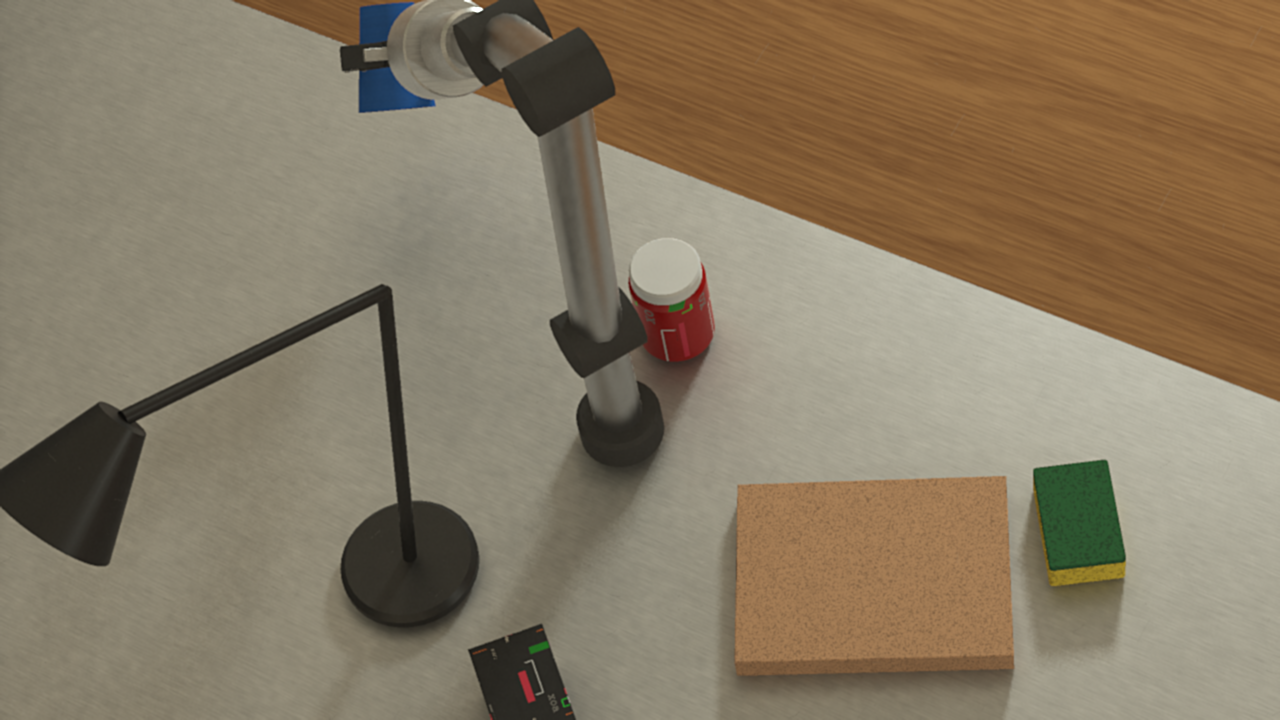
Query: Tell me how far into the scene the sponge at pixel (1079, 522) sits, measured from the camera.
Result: Approximately 7.6 feet.
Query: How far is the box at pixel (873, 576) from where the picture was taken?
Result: Approximately 7.6 feet.
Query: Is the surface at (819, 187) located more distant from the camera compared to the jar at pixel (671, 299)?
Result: Yes.
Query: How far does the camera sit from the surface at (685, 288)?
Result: Approximately 7.8 feet.
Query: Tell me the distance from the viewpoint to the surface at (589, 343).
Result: Approximately 7.5 feet.
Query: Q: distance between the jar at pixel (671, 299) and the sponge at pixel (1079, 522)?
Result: Approximately 1.3 feet.
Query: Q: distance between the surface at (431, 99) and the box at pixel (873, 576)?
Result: Approximately 1.9 feet.
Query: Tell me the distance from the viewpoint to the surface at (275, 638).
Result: Approximately 7.8 feet.
